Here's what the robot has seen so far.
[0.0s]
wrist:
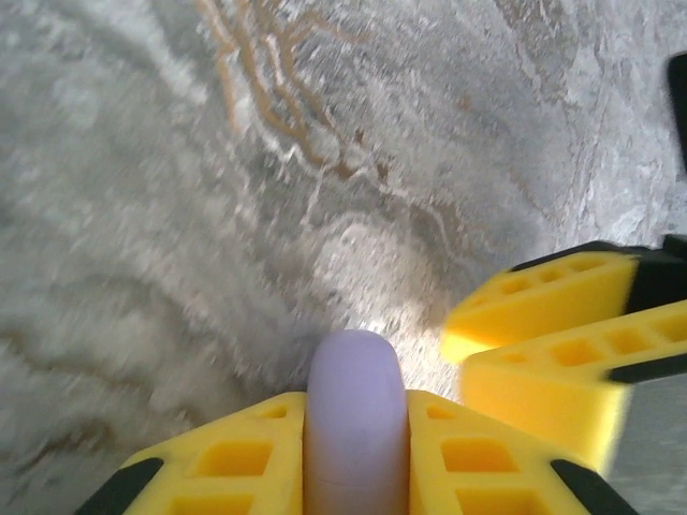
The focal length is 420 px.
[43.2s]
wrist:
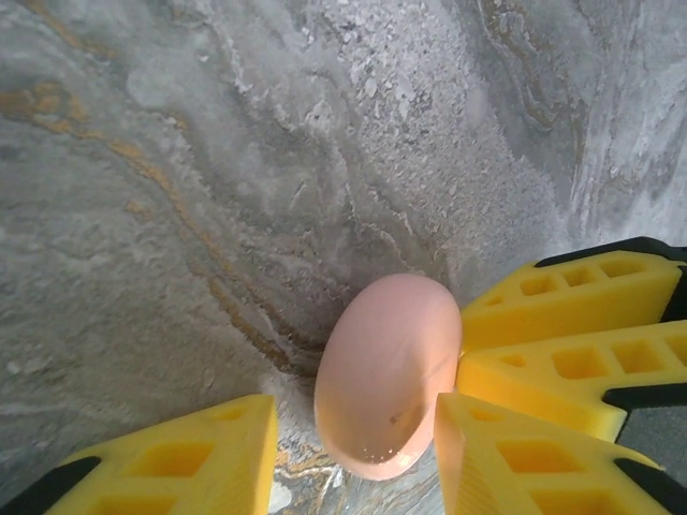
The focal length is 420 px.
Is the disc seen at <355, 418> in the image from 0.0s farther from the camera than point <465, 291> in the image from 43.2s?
No.
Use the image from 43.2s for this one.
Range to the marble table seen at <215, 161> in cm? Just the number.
8
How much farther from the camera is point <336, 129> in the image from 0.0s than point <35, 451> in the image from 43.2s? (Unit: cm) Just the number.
4
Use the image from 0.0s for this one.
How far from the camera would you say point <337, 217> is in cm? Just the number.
11
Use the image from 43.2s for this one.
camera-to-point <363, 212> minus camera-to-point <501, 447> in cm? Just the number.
4
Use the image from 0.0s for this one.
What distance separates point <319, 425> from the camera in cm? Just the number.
7
